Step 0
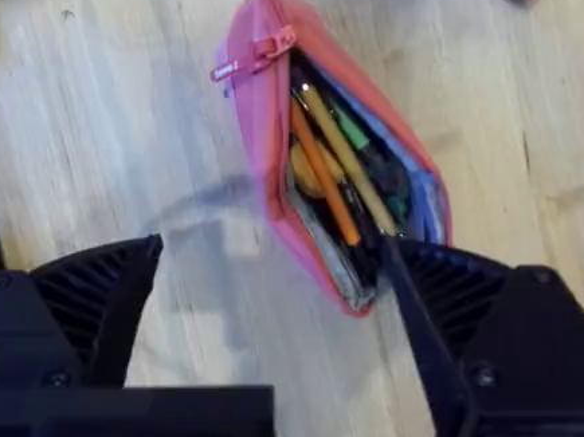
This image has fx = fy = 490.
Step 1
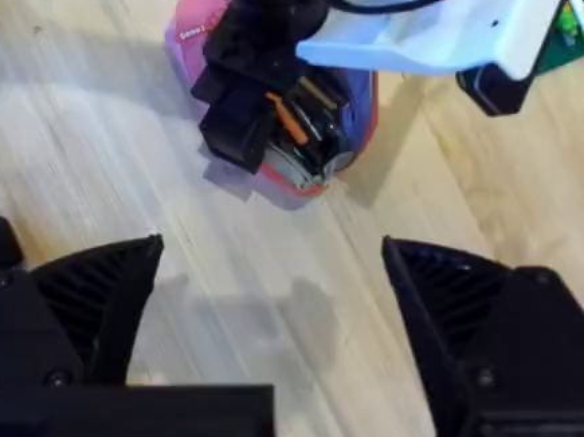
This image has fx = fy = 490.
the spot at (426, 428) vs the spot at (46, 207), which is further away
the spot at (426, 428)
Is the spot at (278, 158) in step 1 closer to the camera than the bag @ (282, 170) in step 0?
no
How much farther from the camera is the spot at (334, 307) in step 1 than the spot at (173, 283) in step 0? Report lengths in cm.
10.7 centimeters
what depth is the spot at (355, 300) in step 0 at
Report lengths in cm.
32.1 centimeters
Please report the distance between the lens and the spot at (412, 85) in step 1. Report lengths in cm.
51.8 centimeters
